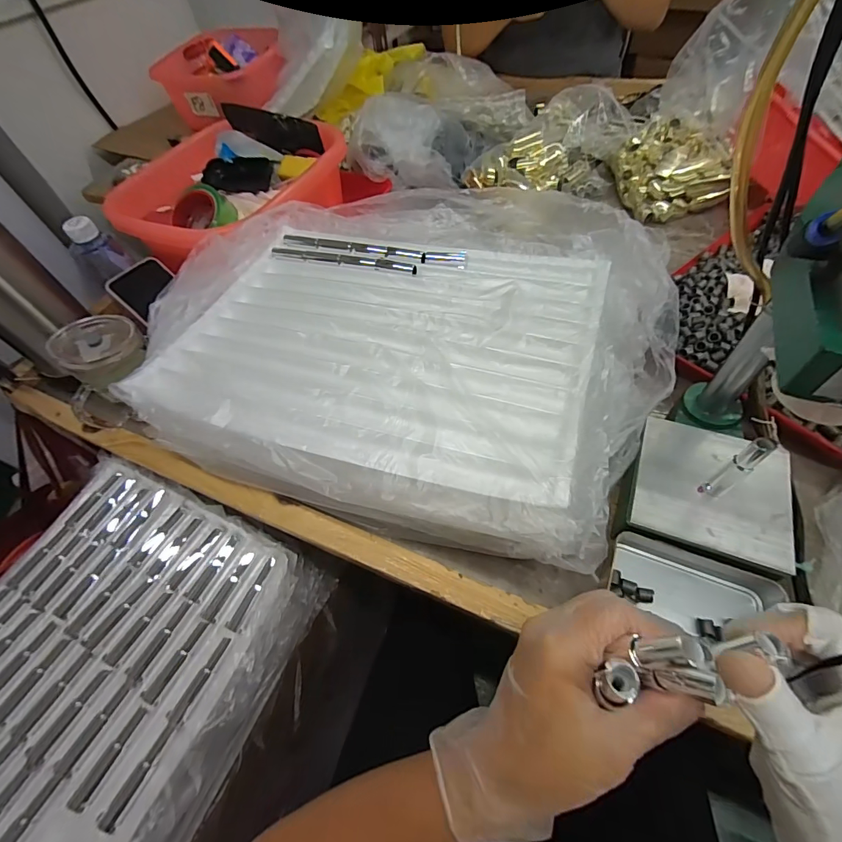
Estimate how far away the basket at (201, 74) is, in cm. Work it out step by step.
Endpoints: (150, 78), (277, 31)
Actual span ≈ 35.3 cm
Apparent span = √((277 − 150)² + (78 − 31)²) = 135 px
Focal length ≈ 410 px
Depth = focal length × actual span ÷ apparent span = 410 × 35.3 ÷ 135 = 107.2 cm
